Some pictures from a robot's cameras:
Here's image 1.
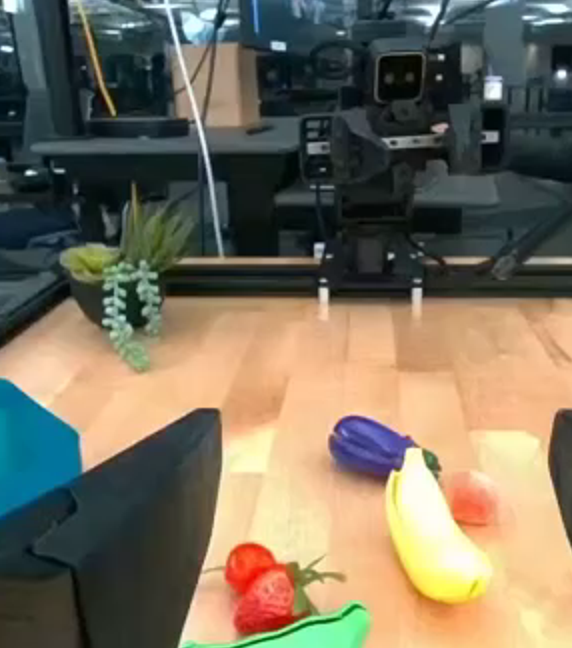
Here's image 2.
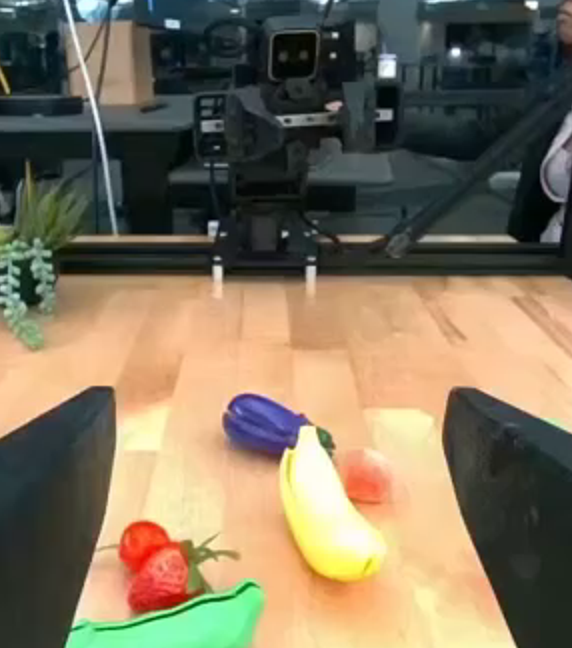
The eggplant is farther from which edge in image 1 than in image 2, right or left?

Left.

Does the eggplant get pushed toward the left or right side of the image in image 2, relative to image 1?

Left.

